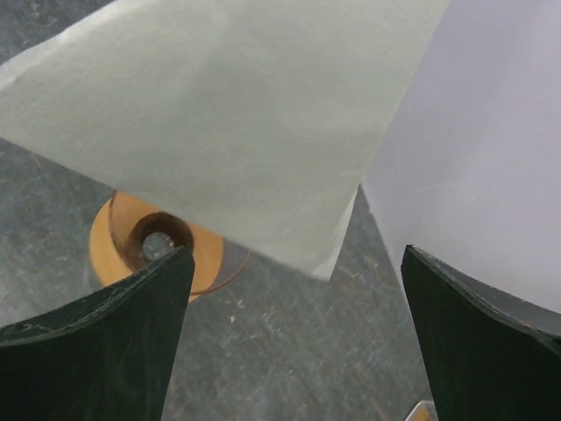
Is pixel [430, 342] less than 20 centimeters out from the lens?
yes

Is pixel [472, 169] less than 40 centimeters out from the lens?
no

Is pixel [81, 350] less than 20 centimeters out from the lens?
yes

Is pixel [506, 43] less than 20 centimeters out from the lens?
no

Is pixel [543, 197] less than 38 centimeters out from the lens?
no

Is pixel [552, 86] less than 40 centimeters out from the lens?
no

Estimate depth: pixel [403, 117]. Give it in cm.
Along the camera's viewing axis, pixel [403, 117] is 66.4 centimeters out.

